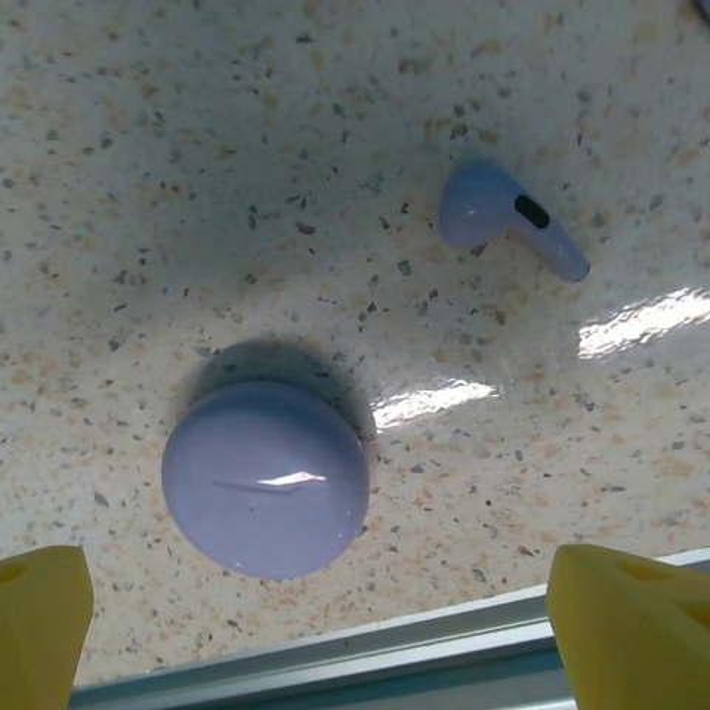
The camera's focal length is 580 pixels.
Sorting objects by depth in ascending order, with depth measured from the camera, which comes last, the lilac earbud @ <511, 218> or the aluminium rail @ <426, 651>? The aluminium rail.
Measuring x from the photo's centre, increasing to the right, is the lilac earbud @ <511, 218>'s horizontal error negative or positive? Positive.
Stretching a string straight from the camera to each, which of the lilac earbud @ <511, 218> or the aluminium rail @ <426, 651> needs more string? The aluminium rail.
